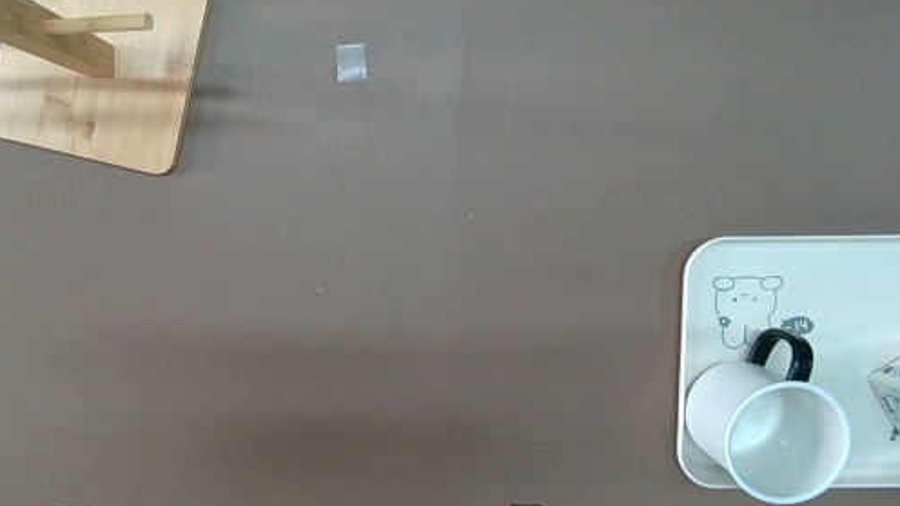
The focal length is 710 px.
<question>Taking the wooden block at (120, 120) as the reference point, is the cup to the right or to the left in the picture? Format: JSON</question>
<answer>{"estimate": "right"}</answer>
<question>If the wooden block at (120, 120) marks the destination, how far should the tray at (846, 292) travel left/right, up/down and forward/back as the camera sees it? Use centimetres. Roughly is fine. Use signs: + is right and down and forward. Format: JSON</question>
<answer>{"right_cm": -61, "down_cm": -14, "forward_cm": -1}</answer>
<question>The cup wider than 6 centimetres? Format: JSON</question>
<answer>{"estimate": true}</answer>
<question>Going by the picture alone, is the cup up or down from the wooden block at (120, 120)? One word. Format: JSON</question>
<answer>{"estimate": "down"}</answer>
